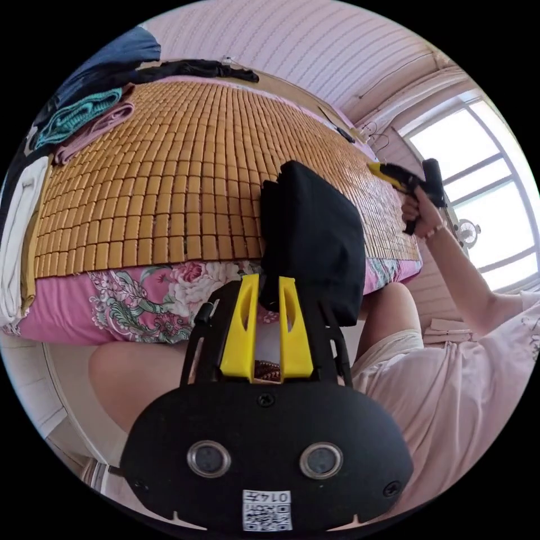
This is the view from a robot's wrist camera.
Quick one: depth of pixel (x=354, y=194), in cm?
Around 49.4 centimeters.
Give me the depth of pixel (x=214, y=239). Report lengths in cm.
Around 22.6 centimeters.
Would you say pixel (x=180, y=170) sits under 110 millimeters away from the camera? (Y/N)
N.
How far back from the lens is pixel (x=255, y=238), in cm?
Around 26.5 centimeters.
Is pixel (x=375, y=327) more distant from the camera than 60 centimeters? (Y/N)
N.
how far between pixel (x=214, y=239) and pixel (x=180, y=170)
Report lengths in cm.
Around 15.3 centimeters.
